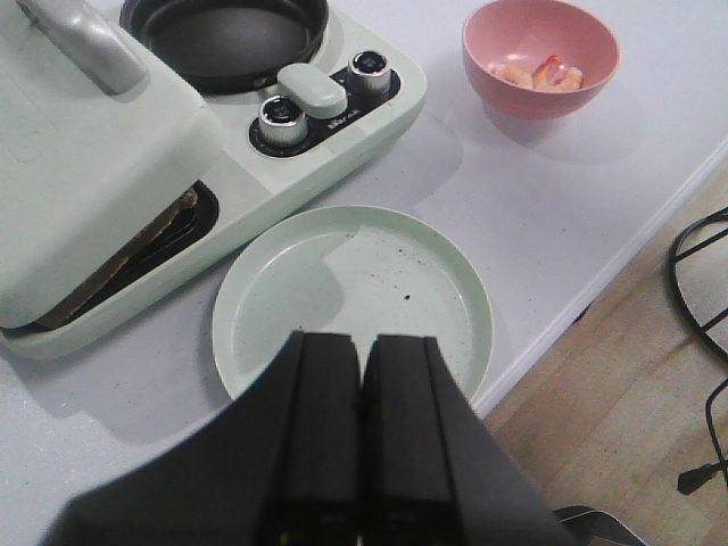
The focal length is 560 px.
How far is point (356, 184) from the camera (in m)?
0.458
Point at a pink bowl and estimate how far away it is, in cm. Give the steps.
Location: (516, 33)
Edge pixels: (464, 59), (618, 59)
Apparent span = 618 - 464 = 154 px
Real span: about 13.4 cm
Distance from the camera = focal length * real span / apparent span = 560 * 13.4 / 154 = 48.7 cm
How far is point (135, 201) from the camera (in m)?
0.297
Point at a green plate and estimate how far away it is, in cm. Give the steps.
Location: (360, 272)
Edge pixels: (216, 301), (488, 303)
Apparent span = sqrt((488 - 216)^2 + (303 - 301)^2) = 272 px
Real span: about 18.2 cm
Distance from the camera = focal length * real span / apparent span = 560 * 18.2 / 272 = 37.5 cm
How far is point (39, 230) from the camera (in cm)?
28.3
